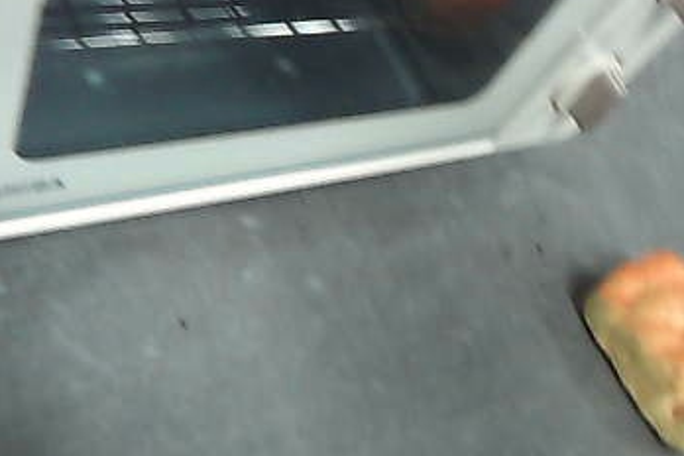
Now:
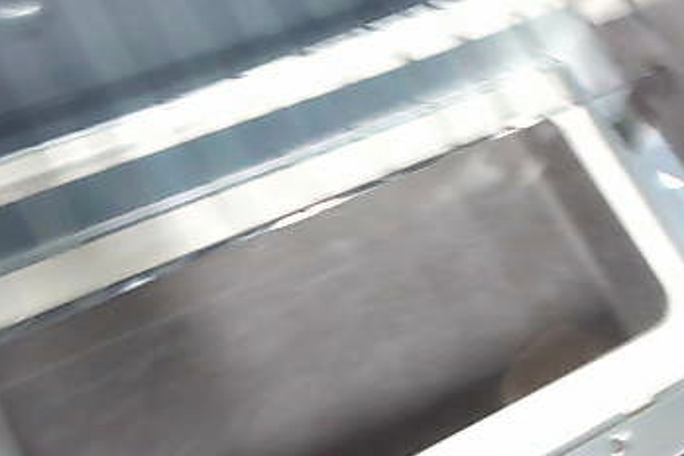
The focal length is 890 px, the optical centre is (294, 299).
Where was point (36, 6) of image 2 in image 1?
[104, 82]
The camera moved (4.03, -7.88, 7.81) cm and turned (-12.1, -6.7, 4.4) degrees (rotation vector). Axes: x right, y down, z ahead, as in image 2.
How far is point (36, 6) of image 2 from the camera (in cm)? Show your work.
Same point in image 1: (104, 82)
Lens distortion: small
Without the rotation = (104, 82) rotated by (12.1, 6.7, -4.4) degrees = (176, -112)
Parallax in x = 176 − 36 = 140 px
Pixels from centre = 176 − 294 = -118 px
Depth = (focal length × move right − pixels from centre × move ahead) ÷ parallax = (890 × 4.03 − (-118) × 7.81) ÷ 140 = (3586.7 − (-921.58)) ÷ 140 = 4508.28 ÷ 140 = 32.2 cm
